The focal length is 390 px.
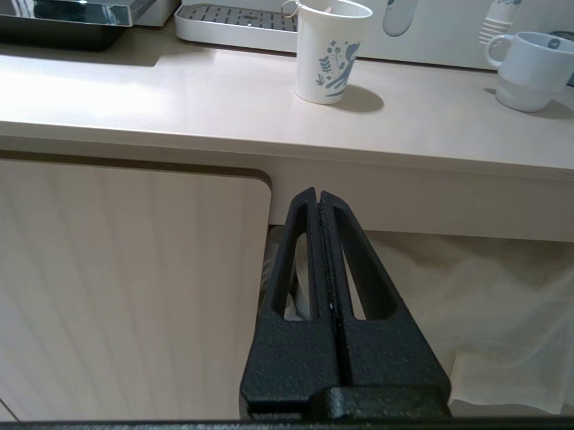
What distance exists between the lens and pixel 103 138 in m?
0.34

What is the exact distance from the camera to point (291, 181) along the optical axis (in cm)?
38.1

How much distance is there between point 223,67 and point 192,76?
4.5 cm

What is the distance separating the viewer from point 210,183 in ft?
1.20

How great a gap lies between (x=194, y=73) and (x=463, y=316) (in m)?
0.60

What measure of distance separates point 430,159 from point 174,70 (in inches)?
11.49

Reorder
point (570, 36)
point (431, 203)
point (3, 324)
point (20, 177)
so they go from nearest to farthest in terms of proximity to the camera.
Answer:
point (20, 177) → point (431, 203) → point (3, 324) → point (570, 36)

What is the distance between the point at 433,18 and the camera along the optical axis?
1.690 feet

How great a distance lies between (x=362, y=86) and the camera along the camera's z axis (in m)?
0.47

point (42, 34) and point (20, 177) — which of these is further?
point (42, 34)

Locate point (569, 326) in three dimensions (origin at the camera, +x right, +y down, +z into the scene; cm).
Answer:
(51.9, 20.5, 71.2)

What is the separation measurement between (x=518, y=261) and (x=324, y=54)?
0.55 meters

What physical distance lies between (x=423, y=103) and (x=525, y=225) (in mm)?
181

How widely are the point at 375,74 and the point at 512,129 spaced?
0.18 m

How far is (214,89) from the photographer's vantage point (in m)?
0.41

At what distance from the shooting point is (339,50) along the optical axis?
377 mm

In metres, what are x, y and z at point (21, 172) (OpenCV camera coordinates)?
(-0.239, -0.039, 0.349)

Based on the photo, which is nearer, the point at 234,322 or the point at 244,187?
the point at 244,187

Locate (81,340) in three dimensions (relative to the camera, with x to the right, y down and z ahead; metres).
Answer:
(-0.281, 0.171, 0.530)

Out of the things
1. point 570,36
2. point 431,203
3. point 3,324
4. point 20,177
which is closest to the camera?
point 20,177

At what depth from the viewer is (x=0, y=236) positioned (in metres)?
0.40

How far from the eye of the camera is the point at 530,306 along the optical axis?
0.69 m

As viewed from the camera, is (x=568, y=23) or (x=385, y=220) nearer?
(x=385, y=220)
